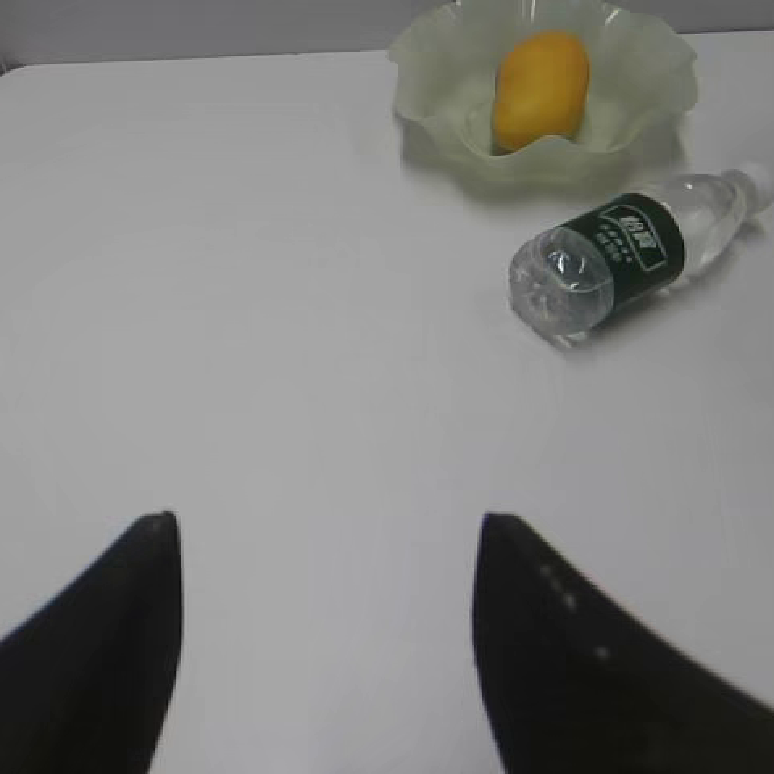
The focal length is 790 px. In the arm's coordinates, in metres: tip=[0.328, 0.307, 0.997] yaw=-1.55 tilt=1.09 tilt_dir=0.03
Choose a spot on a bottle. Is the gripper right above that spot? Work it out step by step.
Bottle: pixel (657, 234)
Going straight down, the gripper lands: below the image
Error right in the image ~ 0.177 m
Error up in the image ~ 0.278 m
Image right, in the arm's axes = (cos(yaw), sin(yaw)) = (cos(-1.55), sin(-1.55)) = (0.021, -1.000)
Image up, in the arm's axes = (-sin(yaw), cos(yaw)) = (1.000, 0.021)
Move = error right * image right + error up * image up = 0.177 * (0.021, -1.000) + 0.278 * (1.000, 0.021) = (0.282, -0.171) m
New position = tip + move = (0.328, 0.307) + (0.282, -0.171) = (0.610, 0.136) m
Distance to move = sqrt(0.282**2 + (-0.171)**2) = 0.330 m
Lined up (within 0.02 m)? 0.330 >= 0.02, so no
